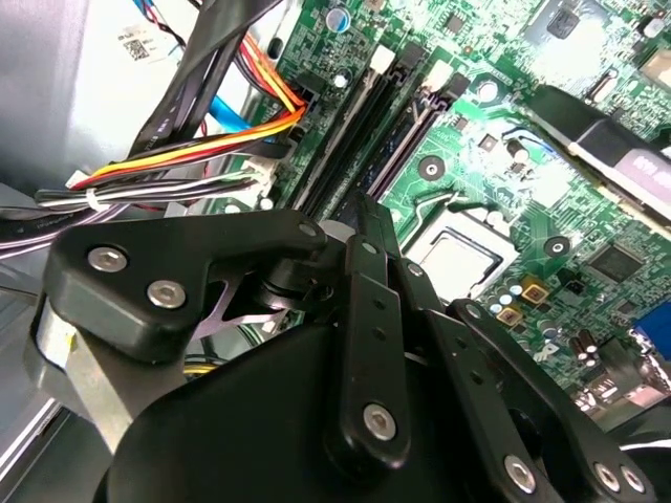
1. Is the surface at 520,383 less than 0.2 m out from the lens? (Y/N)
Y
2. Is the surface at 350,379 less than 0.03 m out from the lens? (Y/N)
N
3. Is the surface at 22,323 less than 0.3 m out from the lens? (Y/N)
Y
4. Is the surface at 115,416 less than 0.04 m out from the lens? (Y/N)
N
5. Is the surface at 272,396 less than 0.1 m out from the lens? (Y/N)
Y
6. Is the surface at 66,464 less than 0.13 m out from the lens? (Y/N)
N
